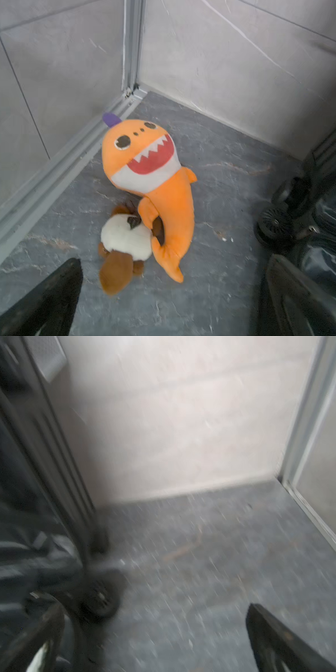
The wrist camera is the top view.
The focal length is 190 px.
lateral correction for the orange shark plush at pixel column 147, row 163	left
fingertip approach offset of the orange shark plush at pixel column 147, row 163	17.7 cm
